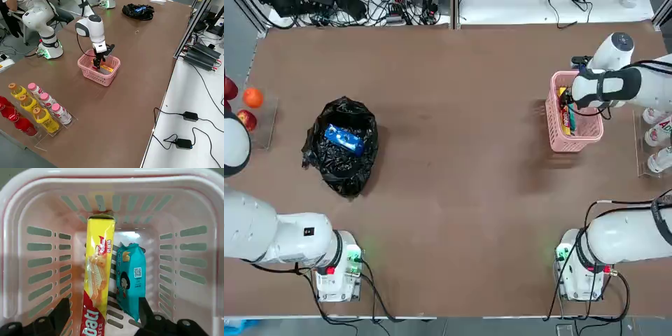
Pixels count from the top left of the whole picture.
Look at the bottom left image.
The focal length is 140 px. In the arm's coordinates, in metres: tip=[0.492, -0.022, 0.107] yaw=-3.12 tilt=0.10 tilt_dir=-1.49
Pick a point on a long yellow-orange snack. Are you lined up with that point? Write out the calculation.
Long yellow-orange snack: pixel (99, 270)
Going straight down, the gripper lands at: (105, 298)
Gap right in the image ≈ -0.006 m
Gap up in the image ≈ 0.034 m
Image right, in the arm's axes = (cos(yaw), sin(yaw)) = (cos(-3.12), sin(-3.12)) = (-1.000, -0.022)
Image up, in the arm's axes = (-sin(yaw), cos(yaw)) = (0.022, -1.000)
Move = gap right * image right + gap up * image up = -0.006 * (-1.000, -0.022) + 0.034 * (0.022, -1.000) = (0.007, -0.034) m
Target = tip + move = (0.492, -0.022) + (0.007, -0.034) = (0.499, -0.056) m
Distance to move = sqrt(0.007^2 + (-0.034)^2) = 0.035 m
Lined up (within 0.02 m)? 0.035 >= 0.02, so no
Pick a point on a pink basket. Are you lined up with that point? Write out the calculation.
Pink basket: pixel (104, 176)
Going straight down, the gripper lands at: (105, 298)
Gap right in the image ≈ 0.004 m
Gap up in the image ≈ 0.113 m
Image right, in the arm's axes = (cos(yaw), sin(yaw)) = (cos(-3.12), sin(-3.12)) = (-1.000, -0.022)
Image up, in the arm's axes = (-sin(yaw), cos(yaw)) = (0.022, -1.000)
Move = gap right * image right + gap up * image up = 0.004 * (-1.000, -0.022) + 0.113 * (0.022, -1.000) = (-0.002, -0.113) m
Target = tip + move = (0.492, -0.022) + (-0.002, -0.113) = (0.490, -0.135) m
Distance to move = sqrt((-0.002)^2 + (-0.113)^2) = 0.113 m
Lined up (within 0.02 m)? 0.113 >= 0.02, so no
